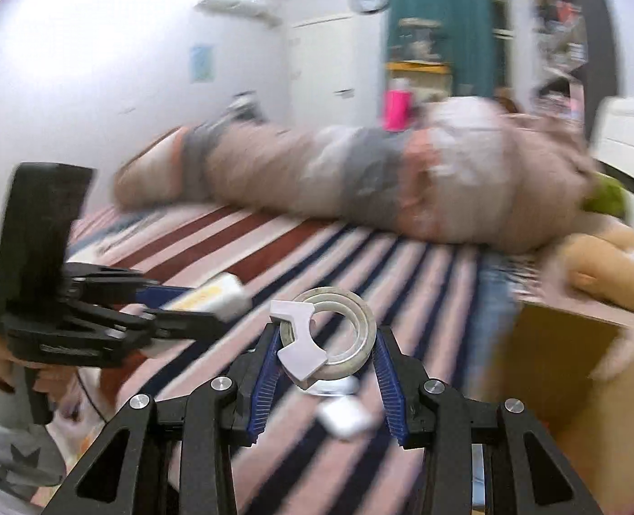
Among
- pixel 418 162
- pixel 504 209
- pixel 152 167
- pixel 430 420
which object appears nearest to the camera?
pixel 430 420

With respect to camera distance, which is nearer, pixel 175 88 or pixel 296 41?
pixel 175 88

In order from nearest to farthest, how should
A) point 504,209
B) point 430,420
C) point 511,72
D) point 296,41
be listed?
point 430,420
point 504,209
point 511,72
point 296,41

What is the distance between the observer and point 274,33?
102.49 inches

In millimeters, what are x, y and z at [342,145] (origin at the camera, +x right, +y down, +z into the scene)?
(62, -283, 662)

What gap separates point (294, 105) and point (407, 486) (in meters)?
3.820

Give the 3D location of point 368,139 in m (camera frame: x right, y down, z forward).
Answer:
(0.128, -0.299, 0.656)

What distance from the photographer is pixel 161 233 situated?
0.698m

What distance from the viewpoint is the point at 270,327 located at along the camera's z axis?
115 mm

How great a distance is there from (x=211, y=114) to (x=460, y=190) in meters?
2.654

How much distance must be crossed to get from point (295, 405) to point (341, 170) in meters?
0.528

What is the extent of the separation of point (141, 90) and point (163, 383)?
245.9 cm

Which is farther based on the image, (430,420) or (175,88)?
(175,88)

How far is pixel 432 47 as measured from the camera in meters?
2.005

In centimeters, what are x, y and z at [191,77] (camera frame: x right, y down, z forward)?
(-120.0, -170.1, 204.2)

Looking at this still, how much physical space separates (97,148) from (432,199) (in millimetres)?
2324

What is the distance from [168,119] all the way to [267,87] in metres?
1.359

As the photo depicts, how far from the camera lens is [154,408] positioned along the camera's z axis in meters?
0.066

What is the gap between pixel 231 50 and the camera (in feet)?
7.453

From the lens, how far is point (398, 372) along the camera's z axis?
8.6 centimetres

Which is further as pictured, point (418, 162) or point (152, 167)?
point (152, 167)

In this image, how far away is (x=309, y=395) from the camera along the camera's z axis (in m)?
0.309

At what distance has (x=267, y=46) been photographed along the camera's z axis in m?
2.607
